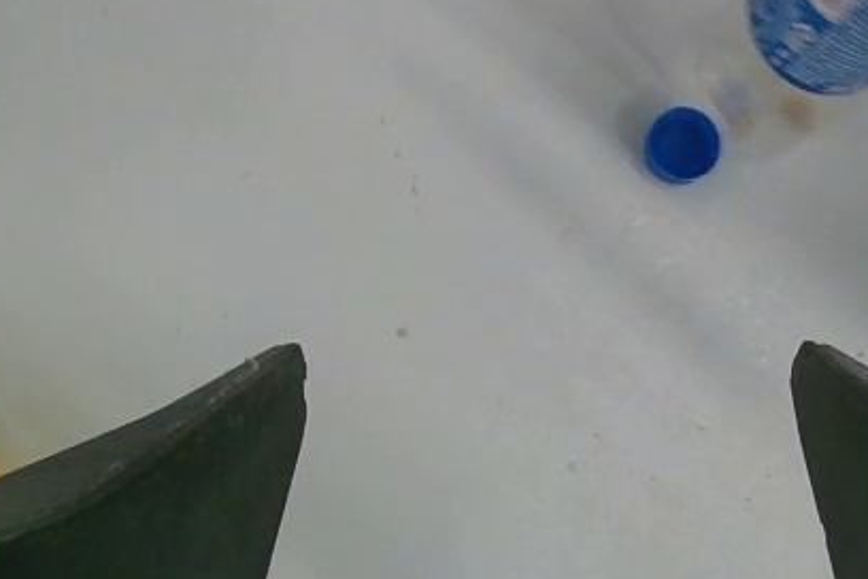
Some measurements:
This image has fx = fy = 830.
Input: Sorting the image centre and the blue cap at (686, 137) by x descending, which comes first, the object or the centre?
Output: The object.
Input: If the blue cap at (686, 137) gets towed away from the middle of the image, which side goes first, right or left?
Output: Right.
